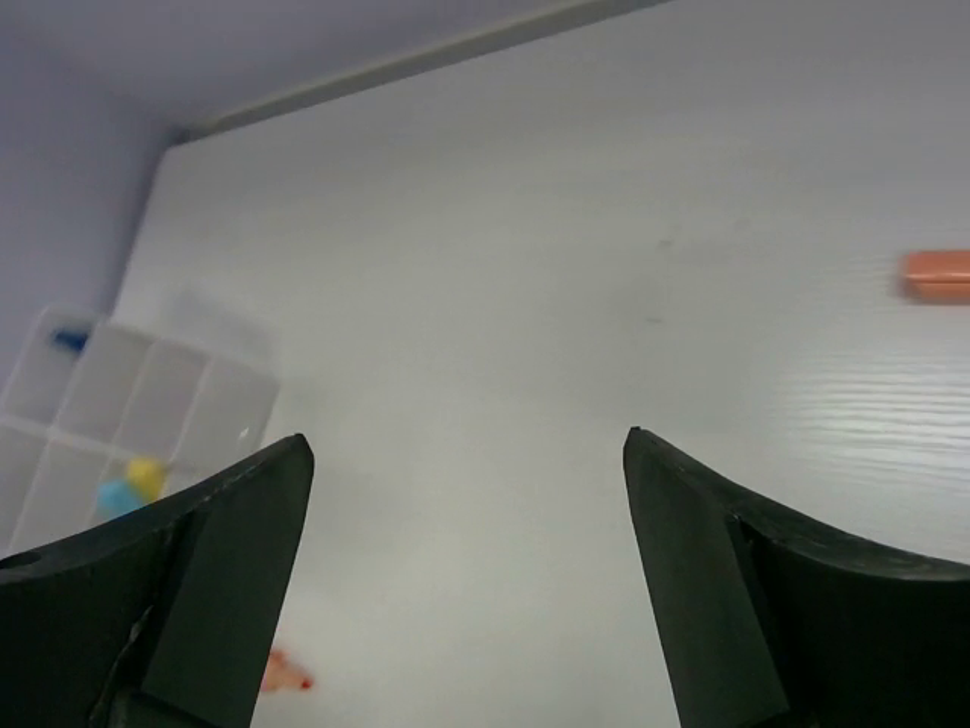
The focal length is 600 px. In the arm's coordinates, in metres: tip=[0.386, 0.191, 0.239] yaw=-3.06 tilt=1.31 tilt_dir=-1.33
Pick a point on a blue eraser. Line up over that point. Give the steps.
Blue eraser: at (118, 499)
Going straight down, the gripper lands at: (681, 534)
Error right in the picture: about -0.365 m
Error up in the picture: about 0.037 m
Picture right, in the arm's axes = (cos(yaw), sin(yaw)) = (cos(-3.06), sin(-3.06)) = (-0.997, -0.082)
Picture up, in the arm's axes = (-sin(yaw), cos(yaw)) = (0.082, -0.997)
Move = error right * picture right + error up * picture up = -0.365 * (-0.997, -0.082) + 0.037 * (0.082, -0.997) = (0.367, -0.007) m
Goal = tip + move = (0.386, 0.191) + (0.367, -0.007) = (0.753, 0.184) m
Distance to move = sqrt(0.367^2 + (-0.007)^2) = 0.367 m
Lined up before moving (within 0.02 m)? 0.367 >= 0.02, so no
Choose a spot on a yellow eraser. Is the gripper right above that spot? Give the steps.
Yellow eraser: at (146, 473)
Going straight down, the gripper lands at: (681, 534)
Error right in the picture: about -0.357 m
Error up in the picture: about 0.057 m
Picture right, in the arm's axes = (cos(yaw), sin(yaw)) = (cos(-3.06), sin(-3.06)) = (-0.997, -0.082)
Picture up, in the arm's axes = (-sin(yaw), cos(yaw)) = (0.082, -0.997)
Move = error right * picture right + error up * picture up = -0.357 * (-0.997, -0.082) + 0.057 * (0.082, -0.997) = (0.361, -0.028) m
Goal = tip + move = (0.386, 0.191) + (0.361, -0.028) = (0.747, 0.163) m
Distance to move = sqrt(0.361^2 + (-0.028)^2) = 0.362 m
Lined up (within 0.02 m)? 0.362 >= 0.02, so no
